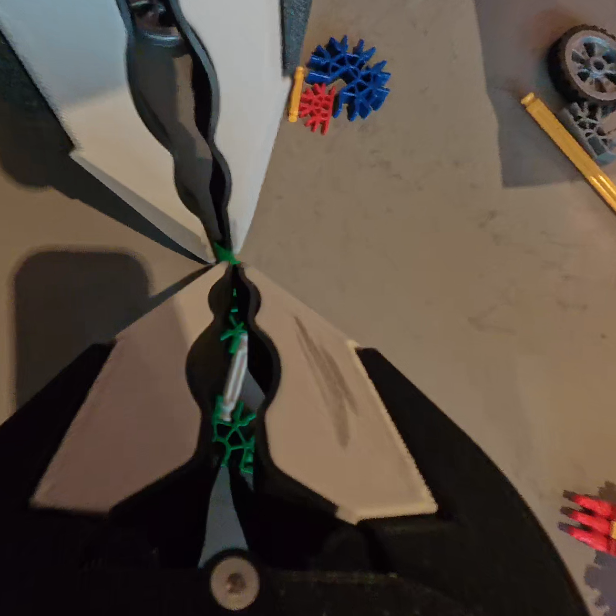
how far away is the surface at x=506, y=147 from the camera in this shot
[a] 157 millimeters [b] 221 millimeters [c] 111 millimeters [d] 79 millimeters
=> [b]
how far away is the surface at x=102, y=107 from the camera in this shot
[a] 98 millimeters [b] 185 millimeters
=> [a]
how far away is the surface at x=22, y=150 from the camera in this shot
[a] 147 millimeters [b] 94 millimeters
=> [a]
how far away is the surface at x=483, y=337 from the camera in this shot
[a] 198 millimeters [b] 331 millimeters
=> [a]
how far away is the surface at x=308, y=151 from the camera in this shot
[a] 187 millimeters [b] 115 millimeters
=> [a]
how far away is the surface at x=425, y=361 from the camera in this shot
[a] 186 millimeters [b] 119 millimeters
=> [a]
